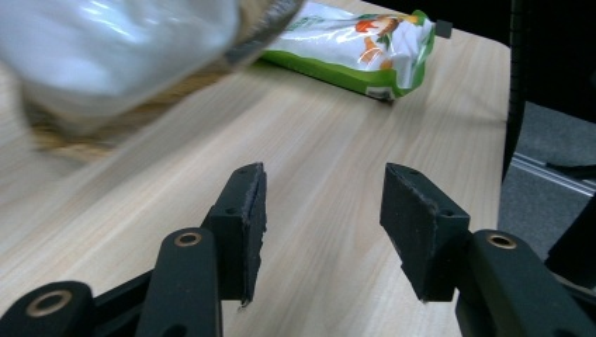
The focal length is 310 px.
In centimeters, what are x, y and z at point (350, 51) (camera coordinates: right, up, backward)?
(4.2, 9.5, -24.6)

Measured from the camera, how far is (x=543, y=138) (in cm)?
127.1

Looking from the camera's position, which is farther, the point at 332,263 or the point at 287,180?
the point at 287,180

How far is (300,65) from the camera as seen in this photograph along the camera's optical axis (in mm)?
264

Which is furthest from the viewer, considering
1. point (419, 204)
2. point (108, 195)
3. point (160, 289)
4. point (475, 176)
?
point (475, 176)

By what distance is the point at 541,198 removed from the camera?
1045mm

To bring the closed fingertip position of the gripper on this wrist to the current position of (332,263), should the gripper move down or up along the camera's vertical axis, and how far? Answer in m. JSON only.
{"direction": "down", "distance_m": 0.043}

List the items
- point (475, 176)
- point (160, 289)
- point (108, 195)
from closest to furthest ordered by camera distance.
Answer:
point (160, 289), point (108, 195), point (475, 176)

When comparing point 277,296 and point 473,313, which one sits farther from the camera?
point 277,296

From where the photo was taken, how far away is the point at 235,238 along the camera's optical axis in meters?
0.072

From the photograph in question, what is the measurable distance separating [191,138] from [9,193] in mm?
104

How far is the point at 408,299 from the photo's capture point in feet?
0.502

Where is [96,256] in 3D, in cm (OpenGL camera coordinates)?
(-10.2, -4.4, -15.2)

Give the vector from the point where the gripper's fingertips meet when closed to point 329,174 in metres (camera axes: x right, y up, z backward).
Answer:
(0.011, 0.003, -0.089)

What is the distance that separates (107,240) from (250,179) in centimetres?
11.4

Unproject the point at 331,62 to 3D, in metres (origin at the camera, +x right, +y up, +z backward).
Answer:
(0.027, 0.088, -0.252)

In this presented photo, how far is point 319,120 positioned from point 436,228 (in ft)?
0.577

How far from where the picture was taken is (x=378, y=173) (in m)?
0.207

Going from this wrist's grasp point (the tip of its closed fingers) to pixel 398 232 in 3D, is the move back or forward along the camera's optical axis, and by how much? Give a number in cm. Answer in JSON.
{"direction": "back", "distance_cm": 2.0}

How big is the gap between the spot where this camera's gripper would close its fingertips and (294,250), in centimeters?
6.4

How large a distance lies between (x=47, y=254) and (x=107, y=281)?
0.036 m

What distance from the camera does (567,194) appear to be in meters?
1.065

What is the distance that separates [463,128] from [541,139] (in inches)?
53.15

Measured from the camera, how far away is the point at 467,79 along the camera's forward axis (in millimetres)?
303

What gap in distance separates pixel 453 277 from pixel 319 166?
0.449ft

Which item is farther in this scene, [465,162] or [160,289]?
[465,162]

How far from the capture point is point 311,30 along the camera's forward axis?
0.868ft
